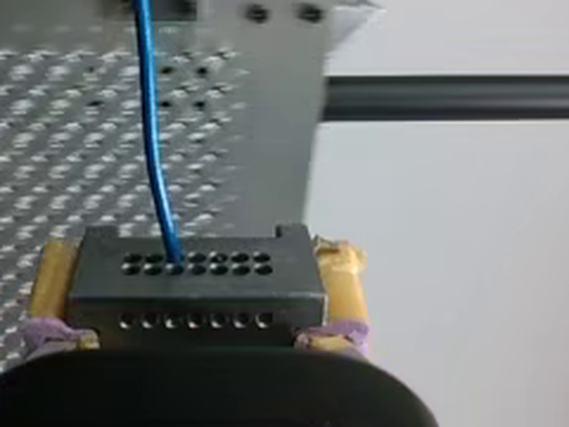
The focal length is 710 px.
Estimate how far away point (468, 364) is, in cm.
56.3
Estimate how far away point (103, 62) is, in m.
0.40
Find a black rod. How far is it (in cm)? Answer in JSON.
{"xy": [430, 98], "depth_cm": 44.3}
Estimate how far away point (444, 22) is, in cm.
43.3
